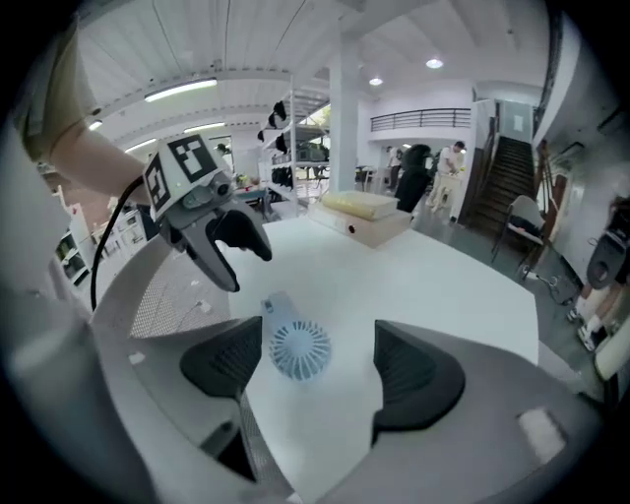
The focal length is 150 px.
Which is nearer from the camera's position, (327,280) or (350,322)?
(350,322)

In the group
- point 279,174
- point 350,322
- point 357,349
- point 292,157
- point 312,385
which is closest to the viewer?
point 312,385

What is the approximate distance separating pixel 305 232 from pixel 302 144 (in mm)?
1586

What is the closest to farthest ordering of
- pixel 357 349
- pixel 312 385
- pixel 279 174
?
pixel 312 385 → pixel 357 349 → pixel 279 174

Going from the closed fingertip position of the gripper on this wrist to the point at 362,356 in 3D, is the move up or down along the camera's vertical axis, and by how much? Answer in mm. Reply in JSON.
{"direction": "down", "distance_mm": 87}

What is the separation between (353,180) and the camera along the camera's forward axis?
65.94 inches

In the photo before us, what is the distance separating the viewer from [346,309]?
9.02 inches

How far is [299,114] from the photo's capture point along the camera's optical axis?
183.0 centimetres

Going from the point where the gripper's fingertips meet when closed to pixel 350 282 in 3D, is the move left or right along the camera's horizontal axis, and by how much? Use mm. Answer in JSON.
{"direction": "right", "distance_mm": 69}

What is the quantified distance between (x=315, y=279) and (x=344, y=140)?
65.33 inches

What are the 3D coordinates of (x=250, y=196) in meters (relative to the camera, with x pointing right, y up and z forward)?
(-1.135, 0.843, 2.230)

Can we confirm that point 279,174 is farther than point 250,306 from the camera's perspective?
Yes

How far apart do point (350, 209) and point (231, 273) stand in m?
0.370

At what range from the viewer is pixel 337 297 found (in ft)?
0.825

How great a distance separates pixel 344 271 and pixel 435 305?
0.191m

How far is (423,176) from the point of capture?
0.703 metres

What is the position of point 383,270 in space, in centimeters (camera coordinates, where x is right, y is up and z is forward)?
(14.2, -5.0, 31.2)

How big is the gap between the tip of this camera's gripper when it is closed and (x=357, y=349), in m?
0.118

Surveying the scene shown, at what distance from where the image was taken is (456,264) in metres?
0.312

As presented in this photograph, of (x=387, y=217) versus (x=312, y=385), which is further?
(x=387, y=217)

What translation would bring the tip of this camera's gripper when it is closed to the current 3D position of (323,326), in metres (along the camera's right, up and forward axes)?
(0.012, -0.063, 0.097)

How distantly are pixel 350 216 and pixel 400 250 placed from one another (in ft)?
0.574

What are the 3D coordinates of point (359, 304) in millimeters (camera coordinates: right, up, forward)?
(68, -97, 237)

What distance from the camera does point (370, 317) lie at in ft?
0.697

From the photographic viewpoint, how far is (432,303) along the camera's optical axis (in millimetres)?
221

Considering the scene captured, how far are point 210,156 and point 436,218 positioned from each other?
3.062 metres

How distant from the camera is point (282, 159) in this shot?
2228 millimetres
